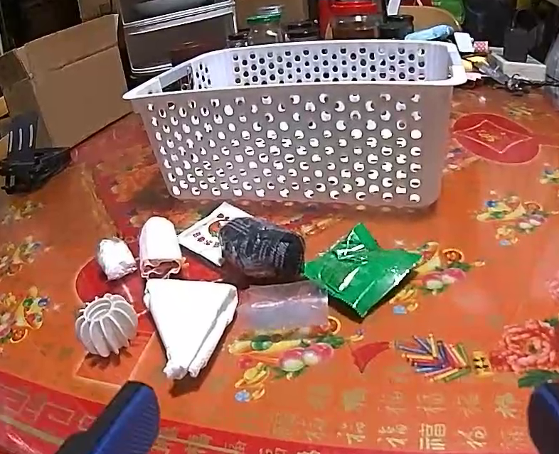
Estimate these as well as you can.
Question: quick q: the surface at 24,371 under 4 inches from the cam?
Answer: No

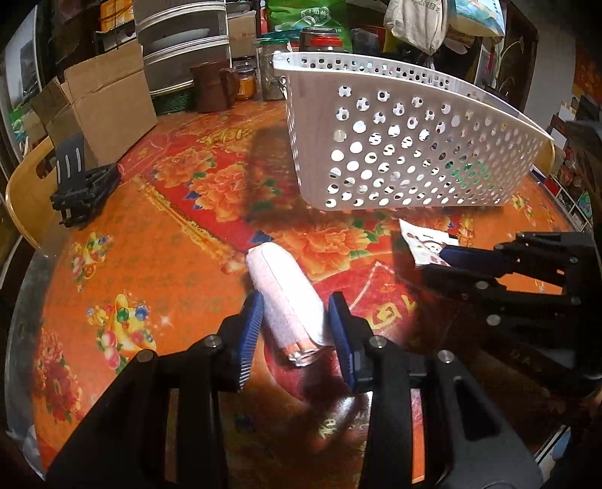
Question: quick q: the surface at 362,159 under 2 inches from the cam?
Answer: No

